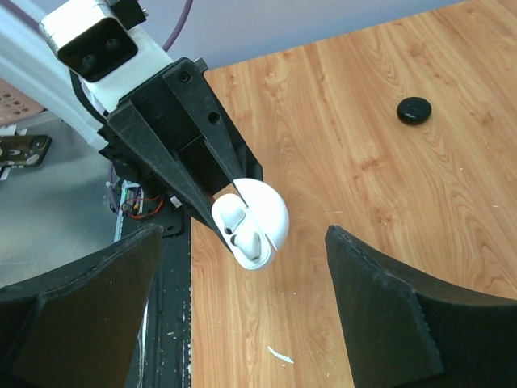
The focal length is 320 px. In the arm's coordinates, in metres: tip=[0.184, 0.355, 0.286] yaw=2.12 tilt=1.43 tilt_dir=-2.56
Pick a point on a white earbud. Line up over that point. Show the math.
White earbud: pixel (254, 229)
Where the gripper would land: (253, 252)
Error right in the image ≈ 0.001 m
Error up in the image ≈ 0.013 m
Image right, in the arm's axes = (cos(yaw), sin(yaw)) = (cos(2.12), sin(2.12)) = (-0.522, 0.853)
Image up, in the arm's axes = (-sin(yaw), cos(yaw)) = (-0.853, -0.522)
Move = error right × image right + error up × image up = 0.001 × (-0.522, 0.853) + 0.013 × (-0.853, -0.522) = (-0.012, -0.006) m
New position = tip + move = (0.184, 0.355) + (-0.012, -0.006) = (0.172, 0.349) m
Length of the move = √((-0.012)² + (-0.006)²) = 0.013 m
Lined up to begin with (within 0.02 m)? 0.013 < 0.02, so yes
